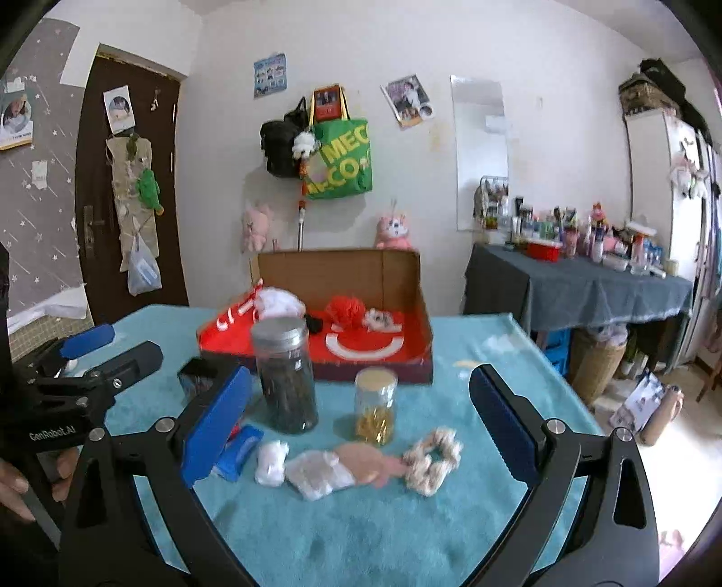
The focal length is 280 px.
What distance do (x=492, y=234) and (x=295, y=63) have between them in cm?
146.9

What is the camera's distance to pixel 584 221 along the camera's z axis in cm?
115.4

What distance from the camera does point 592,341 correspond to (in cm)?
95.9

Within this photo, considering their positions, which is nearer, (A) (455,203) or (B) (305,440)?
(B) (305,440)

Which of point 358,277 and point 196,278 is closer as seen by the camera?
point 358,277

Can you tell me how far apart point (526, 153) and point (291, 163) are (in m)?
1.254

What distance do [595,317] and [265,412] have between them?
1053 mm

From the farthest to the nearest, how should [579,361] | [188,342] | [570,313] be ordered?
[579,361], [570,313], [188,342]

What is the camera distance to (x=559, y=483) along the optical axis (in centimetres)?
4.1

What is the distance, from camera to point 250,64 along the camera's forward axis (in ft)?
3.979

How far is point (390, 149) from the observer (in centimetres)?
130.3

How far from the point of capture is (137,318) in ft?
1.897

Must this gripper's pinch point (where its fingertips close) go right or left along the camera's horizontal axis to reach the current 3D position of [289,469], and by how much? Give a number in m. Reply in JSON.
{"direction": "left", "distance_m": 0.067}

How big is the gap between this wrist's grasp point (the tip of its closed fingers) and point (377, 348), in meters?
0.336

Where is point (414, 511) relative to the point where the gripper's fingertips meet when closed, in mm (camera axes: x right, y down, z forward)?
(47, 153, 47)

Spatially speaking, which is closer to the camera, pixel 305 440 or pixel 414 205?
pixel 305 440

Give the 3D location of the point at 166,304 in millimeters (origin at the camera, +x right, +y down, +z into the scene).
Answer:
(-1248, 104, 1501)

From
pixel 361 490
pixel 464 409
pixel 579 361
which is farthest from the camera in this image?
pixel 579 361

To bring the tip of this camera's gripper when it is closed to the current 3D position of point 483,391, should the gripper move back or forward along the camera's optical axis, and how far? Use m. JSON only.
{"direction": "back", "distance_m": 0.034}

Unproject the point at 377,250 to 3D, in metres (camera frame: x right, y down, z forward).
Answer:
(0.039, -0.077, 0.568)

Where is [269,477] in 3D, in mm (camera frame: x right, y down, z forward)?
(-81, 172, 201)

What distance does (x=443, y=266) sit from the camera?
57.01 inches

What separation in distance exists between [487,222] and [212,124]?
67.83 inches

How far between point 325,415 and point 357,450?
0.252ft

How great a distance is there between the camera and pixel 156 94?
1.091 meters

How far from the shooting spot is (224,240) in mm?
1566

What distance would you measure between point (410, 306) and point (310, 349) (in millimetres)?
243
